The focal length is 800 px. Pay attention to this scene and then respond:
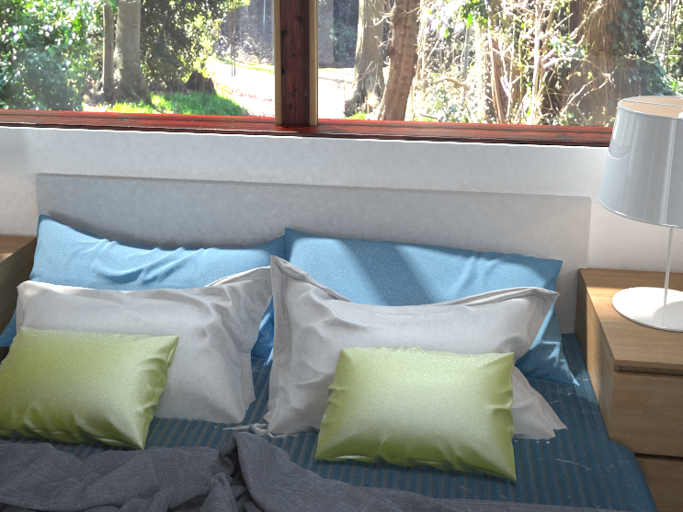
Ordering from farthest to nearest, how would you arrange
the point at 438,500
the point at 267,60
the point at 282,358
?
the point at 267,60, the point at 282,358, the point at 438,500

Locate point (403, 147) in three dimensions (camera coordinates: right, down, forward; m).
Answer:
(0.20, -0.35, 2.60)

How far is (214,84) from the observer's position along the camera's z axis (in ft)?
9.02

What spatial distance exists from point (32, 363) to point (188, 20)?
1234mm

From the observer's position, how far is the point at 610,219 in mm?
2592

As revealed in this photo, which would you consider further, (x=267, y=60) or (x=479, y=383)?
(x=267, y=60)

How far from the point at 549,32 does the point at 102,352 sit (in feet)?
5.46

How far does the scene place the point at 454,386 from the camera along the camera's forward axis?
2.01m

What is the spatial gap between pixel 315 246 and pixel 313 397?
580mm

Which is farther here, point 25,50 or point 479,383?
point 25,50

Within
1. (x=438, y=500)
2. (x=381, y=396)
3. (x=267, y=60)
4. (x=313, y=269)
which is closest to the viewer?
(x=438, y=500)

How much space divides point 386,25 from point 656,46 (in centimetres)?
87

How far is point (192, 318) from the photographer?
2285 millimetres

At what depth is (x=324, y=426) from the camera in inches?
81.1

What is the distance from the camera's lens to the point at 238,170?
270cm

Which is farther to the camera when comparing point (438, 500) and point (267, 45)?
point (267, 45)

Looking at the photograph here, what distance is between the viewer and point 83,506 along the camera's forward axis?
66.8 inches

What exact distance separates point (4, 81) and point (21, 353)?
1173 mm

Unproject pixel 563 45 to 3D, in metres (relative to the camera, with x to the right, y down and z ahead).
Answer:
(0.72, -0.68, 2.54)

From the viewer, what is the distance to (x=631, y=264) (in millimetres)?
2638

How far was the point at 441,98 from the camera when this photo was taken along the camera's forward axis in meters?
2.66

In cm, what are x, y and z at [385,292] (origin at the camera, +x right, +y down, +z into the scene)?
(13, 11, 248)

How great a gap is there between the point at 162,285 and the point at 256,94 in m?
0.73
